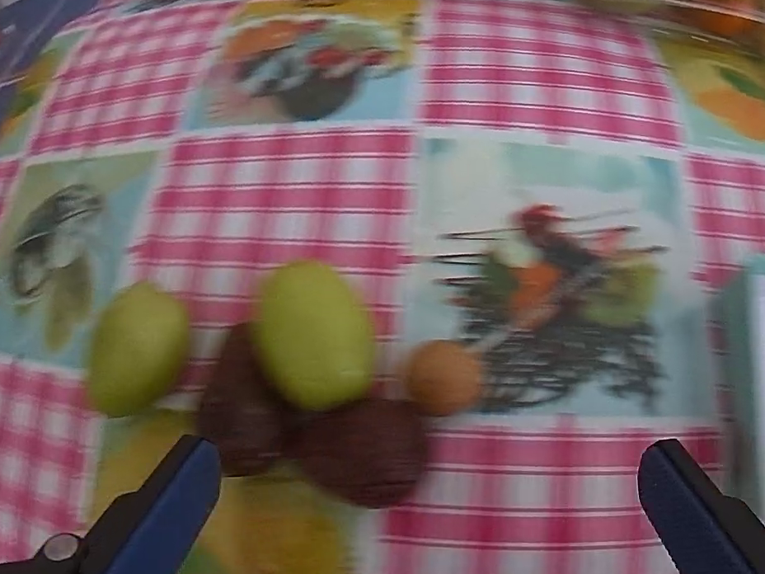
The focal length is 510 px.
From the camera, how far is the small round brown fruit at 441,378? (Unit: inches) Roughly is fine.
About 6 inches.

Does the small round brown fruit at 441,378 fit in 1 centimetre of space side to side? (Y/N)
N.

